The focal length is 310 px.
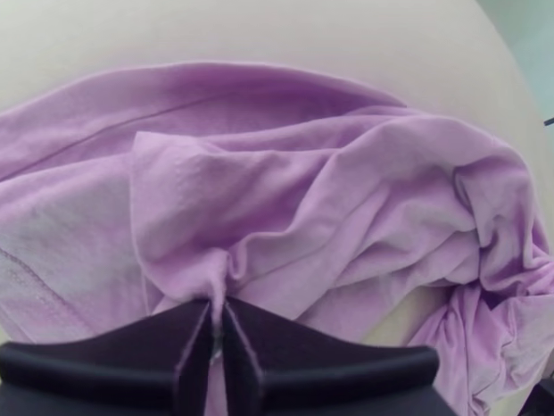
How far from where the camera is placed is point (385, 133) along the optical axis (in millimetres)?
136

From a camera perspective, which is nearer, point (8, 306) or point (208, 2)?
point (8, 306)

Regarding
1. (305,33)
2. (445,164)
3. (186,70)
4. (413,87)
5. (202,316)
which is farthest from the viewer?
(413,87)

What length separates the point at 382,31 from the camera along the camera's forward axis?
0.712 ft

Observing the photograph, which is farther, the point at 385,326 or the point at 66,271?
the point at 385,326

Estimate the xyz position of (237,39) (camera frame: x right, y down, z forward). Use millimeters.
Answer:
(-18, -96, 157)

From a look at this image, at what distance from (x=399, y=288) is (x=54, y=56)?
0.22 metres

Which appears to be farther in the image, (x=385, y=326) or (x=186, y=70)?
(x=385, y=326)

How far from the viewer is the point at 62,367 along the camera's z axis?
0.102 feet

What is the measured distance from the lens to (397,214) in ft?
0.47

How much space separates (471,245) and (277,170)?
13.6 cm

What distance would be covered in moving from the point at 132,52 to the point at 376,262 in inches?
6.32

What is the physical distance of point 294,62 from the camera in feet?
0.56

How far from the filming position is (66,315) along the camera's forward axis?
0.314 ft

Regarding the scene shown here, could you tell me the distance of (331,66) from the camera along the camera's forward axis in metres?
0.18

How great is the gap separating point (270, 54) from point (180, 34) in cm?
5.2

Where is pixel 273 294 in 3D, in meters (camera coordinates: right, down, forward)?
(-0.001, 0.033, 0.118)

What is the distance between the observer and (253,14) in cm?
16.6

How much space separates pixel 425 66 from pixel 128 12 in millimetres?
237

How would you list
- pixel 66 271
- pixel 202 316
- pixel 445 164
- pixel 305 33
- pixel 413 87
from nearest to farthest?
pixel 202 316 → pixel 66 271 → pixel 445 164 → pixel 305 33 → pixel 413 87

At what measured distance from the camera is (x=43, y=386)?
30 mm

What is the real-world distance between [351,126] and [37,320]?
0.17 metres

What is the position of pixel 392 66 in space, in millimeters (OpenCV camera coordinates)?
(93, -108, 209)
